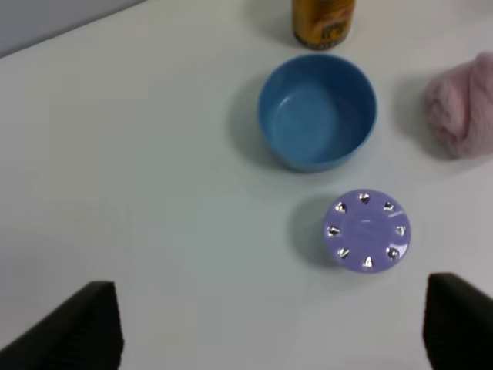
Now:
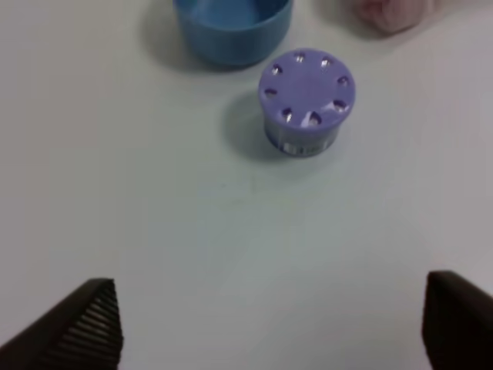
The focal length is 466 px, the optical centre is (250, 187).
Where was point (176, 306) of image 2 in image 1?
out of view
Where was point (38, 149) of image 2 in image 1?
[119, 251]
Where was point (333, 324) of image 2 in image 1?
out of view
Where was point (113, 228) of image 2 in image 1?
[172, 335]
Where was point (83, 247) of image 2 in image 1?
[148, 349]
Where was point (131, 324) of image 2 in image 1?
out of view
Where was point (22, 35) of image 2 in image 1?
[112, 129]
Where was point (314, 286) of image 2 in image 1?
out of view
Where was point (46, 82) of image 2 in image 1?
[130, 183]
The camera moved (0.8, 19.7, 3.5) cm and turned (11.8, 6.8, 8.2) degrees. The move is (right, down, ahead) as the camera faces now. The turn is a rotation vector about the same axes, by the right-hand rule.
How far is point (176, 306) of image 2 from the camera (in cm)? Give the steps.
Same point in image 1: out of view, so can't triangulate
Depth by eye ≈ 31.2 cm
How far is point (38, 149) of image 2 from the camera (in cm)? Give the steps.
Same point in image 1: (119, 251)
Lens distortion: small
Without the rotation = (119, 251) rotated by (-11.8, -6.8, -8.2) degrees = (66, 383)
Disparity in y = 383 − 149 = 234 px
Pixels from centre = 383 − 187 = 196 px
Depth = (focal length × move down − pixels from centre × move ahead) / disparity = (466 × 19.7 − 196 × 3.5) / 234 = (9180.2 − 686) / 234 = 8494.2 / 234 = 36.3 cm
